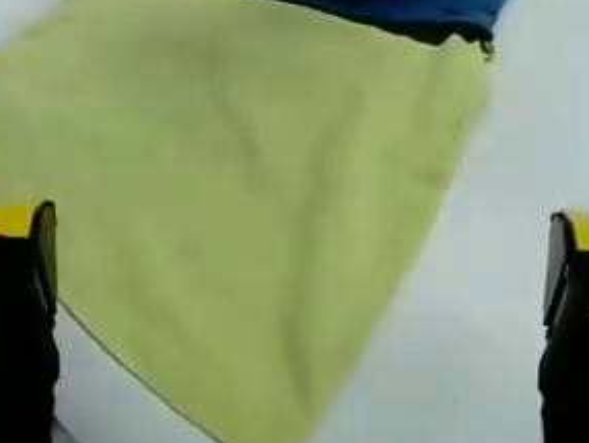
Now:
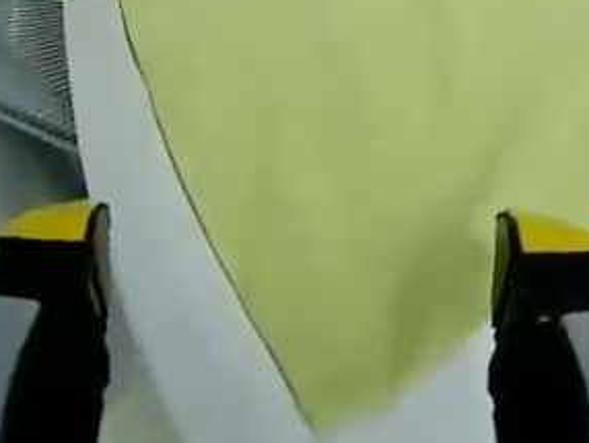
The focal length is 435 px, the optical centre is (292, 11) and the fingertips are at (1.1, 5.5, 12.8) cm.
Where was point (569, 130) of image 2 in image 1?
[373, 169]
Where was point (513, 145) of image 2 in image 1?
[326, 198]
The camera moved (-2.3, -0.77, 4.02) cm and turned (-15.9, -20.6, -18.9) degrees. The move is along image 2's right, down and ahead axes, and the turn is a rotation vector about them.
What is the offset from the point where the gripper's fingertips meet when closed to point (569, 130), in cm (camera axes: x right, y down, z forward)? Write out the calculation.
In image 1: (373, 169)
Lens distortion: too large to triangulate
Depth by eye ≈ 14.5 cm
Right of the camera ≈ 11.1 cm
Down from the camera ≈ 4.8 cm
Offset = (right, down, depth) − fingertips = (11.1, 4.8, 14.5) − (1.1, 5.5, 12.8) = (10.0, -0.7, 1.7) cm
Between the fingers? no
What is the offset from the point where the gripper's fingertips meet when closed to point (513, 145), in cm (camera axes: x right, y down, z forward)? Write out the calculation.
In image 1: (326, 198)
Lens distortion: too large to triangulate
Depth by eye ≈ 14.6 cm
Right of the camera ≈ 8.5 cm
Down from the camera ≈ 5.1 cm
Offset = (right, down, depth) − fingertips = (8.5, 5.1, 14.6) − (1.1, 5.5, 12.8) = (7.4, -0.4, 1.8) cm
Between the fingers? no
